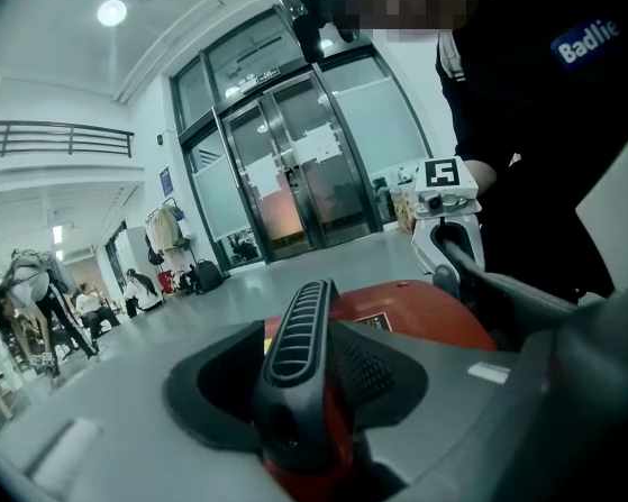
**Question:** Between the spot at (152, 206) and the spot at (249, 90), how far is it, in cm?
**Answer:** roughly 267.3cm

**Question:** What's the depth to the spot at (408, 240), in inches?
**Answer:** roughly 57.8in

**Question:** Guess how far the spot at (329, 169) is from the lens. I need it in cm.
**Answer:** roughly 198.7cm

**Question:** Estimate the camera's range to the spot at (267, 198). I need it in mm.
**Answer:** roughly 2233mm

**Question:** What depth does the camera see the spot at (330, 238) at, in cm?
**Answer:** roughly 224.6cm

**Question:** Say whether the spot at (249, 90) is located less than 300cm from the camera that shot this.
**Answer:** yes

